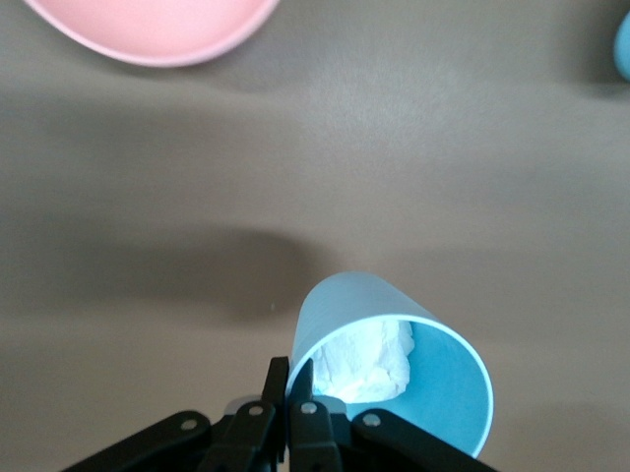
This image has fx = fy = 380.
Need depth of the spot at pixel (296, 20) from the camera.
21.9cm
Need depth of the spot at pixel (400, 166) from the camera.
25.4cm
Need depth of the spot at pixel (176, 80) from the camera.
22.0cm
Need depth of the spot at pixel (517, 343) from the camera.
31.4cm
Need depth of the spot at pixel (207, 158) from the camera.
23.5cm
